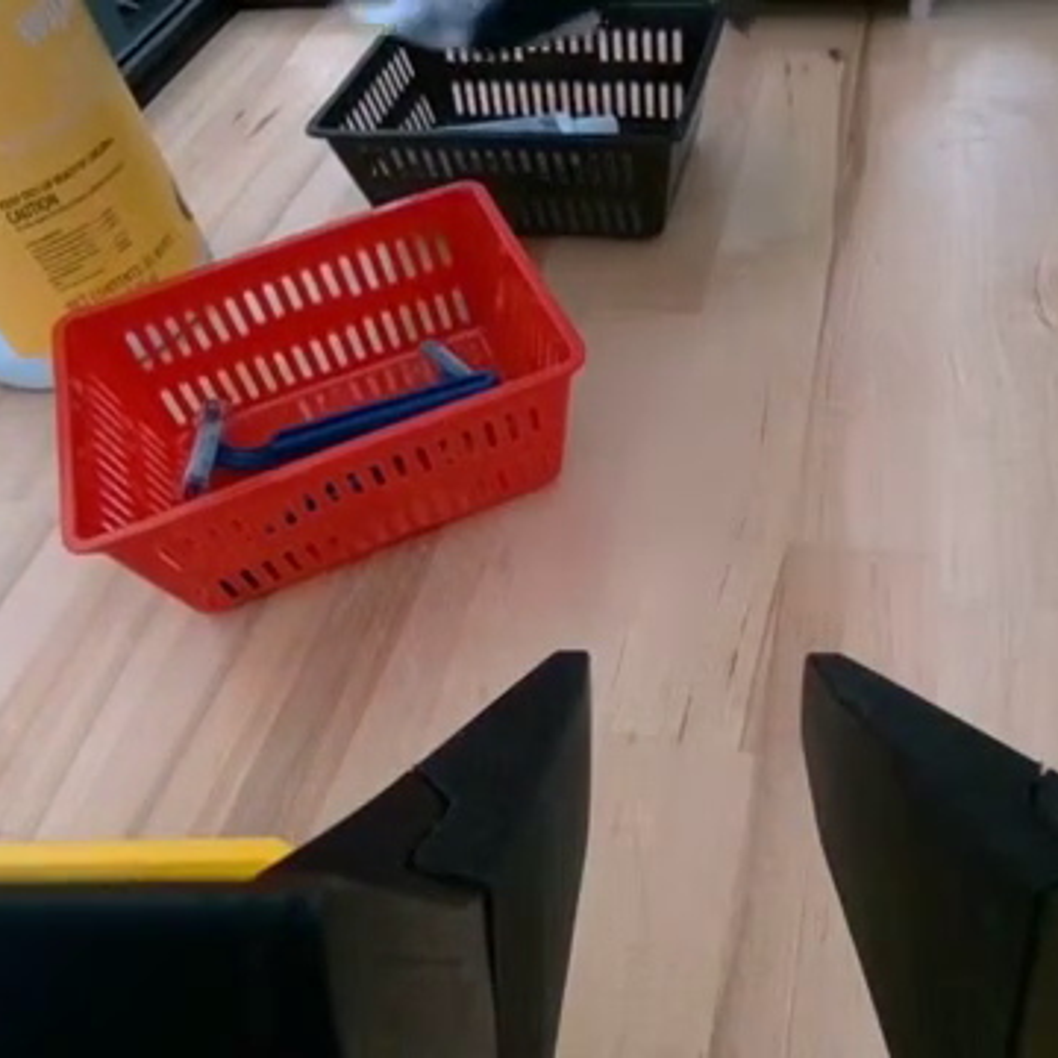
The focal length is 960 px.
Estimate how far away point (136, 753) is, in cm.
27.6
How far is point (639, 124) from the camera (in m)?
0.455
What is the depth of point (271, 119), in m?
0.510
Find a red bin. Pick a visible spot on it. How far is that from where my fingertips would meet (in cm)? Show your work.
Where the fingertips would meet: pixel (704, 704), depth ≈ 11.0 cm
Red bin: pixel (139, 483), depth ≈ 30.3 cm
Ahead = object depth - fingertip depth = 30.3 - 11.0 = 19.3 cm
Right of the fingertips ≈ -16.3 cm
Down from the fingertips ≈ -3.7 cm
Distance = √(ahead² + right² + down²) = √(19.3² + (-16.3)² + (-3.7)²) = 25.5 cm
